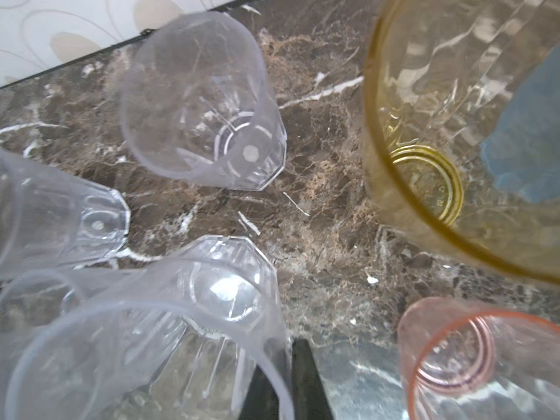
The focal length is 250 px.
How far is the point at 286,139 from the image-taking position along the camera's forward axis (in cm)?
21.0

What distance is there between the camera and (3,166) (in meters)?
0.167

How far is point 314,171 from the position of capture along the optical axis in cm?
20.1

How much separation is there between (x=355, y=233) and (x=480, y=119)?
0.115 metres

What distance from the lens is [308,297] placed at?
192 mm

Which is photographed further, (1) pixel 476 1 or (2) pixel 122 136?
(2) pixel 122 136

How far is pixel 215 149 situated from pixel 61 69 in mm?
225

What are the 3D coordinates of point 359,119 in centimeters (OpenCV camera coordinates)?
(6.2, -6.6, 19.7)

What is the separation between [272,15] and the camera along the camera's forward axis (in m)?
0.226

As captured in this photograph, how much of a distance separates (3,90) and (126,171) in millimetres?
211

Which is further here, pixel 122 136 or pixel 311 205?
pixel 122 136

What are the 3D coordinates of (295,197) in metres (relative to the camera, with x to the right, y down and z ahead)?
(0.013, -0.009, 0.203)

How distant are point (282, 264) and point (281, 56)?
16.6 cm

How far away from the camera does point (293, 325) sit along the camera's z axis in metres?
0.193

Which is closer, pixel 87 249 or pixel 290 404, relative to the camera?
pixel 290 404

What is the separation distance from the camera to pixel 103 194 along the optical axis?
0.228 m

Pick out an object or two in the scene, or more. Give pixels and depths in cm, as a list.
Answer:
- pink tumbler (472, 357): 16.0 cm

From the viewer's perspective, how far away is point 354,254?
0.613 ft
